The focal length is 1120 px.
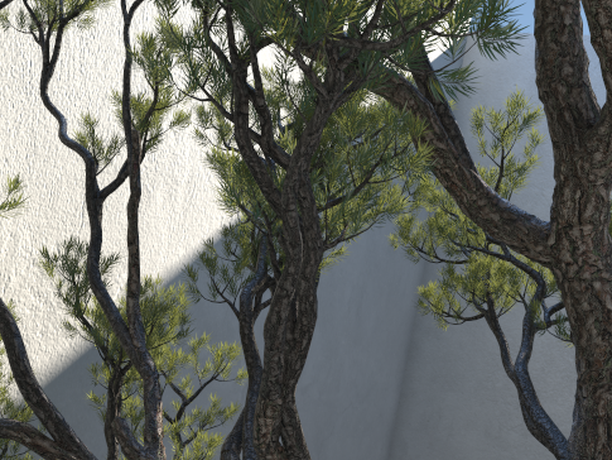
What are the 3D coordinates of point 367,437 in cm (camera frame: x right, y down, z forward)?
(27, 91, 485)

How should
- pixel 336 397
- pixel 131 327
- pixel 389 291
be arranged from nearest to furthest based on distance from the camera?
pixel 131 327 → pixel 336 397 → pixel 389 291

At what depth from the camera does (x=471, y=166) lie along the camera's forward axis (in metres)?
1.91

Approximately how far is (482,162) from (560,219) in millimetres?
3360

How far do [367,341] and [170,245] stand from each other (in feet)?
4.73

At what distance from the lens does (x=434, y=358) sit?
16.5 ft

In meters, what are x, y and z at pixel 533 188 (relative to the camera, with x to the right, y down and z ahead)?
(1.01, -0.18, 4.98)

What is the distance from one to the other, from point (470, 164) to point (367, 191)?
0.63 ft

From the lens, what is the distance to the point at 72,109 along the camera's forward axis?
3.16 metres

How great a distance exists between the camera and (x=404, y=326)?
16.6 feet

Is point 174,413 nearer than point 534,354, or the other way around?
point 174,413

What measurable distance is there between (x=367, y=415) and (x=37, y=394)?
3116mm

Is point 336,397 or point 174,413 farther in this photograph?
point 336,397

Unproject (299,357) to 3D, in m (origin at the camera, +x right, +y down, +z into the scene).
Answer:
(-0.01, 0.18, 1.61)

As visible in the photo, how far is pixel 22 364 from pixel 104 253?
1478 millimetres

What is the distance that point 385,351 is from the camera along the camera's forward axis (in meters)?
4.92

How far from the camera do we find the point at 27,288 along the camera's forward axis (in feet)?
10.0

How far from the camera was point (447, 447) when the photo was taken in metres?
4.92

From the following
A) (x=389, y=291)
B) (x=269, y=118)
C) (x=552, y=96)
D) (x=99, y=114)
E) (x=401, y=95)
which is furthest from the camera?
(x=389, y=291)

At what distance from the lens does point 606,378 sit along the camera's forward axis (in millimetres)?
1771

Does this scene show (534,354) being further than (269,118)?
Yes

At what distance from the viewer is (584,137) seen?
172cm

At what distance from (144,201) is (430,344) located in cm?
203
